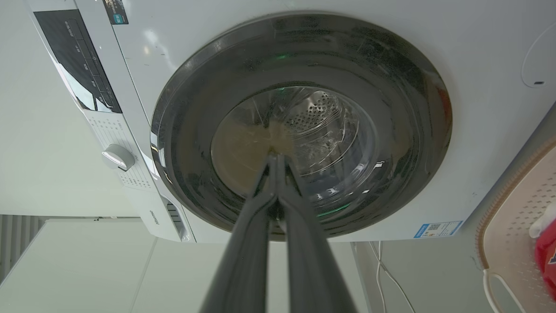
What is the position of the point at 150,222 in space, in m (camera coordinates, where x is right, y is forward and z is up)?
(-0.327, 0.595, -0.168)

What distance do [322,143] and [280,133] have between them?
89mm

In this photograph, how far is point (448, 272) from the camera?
2.294 feet

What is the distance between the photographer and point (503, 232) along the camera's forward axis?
411 millimetres

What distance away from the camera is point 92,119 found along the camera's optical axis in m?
0.419

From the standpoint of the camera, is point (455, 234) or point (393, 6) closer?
point (393, 6)

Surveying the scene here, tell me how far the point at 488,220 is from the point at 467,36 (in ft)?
1.010

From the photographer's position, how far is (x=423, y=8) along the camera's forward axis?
292 millimetres

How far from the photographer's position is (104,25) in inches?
12.57

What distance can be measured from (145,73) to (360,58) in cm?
32.1

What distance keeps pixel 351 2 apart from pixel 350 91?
111 millimetres

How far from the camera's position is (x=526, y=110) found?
39.6cm

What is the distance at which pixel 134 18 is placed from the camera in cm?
31.1

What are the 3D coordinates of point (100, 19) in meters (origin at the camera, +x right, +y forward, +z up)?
(-0.254, 0.315, 0.197)

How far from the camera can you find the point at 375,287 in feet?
4.022

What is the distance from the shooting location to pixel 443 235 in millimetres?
618

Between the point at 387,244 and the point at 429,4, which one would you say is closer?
the point at 429,4

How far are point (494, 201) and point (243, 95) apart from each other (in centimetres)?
44.1

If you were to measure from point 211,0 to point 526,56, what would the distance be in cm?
46.7

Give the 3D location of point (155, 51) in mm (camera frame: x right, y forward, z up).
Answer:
(-180, 332, 154)

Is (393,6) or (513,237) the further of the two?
(513,237)

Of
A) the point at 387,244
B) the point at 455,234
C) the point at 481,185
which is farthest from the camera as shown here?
the point at 387,244

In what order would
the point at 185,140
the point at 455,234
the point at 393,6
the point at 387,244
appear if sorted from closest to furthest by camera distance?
the point at 393,6 → the point at 185,140 → the point at 455,234 → the point at 387,244
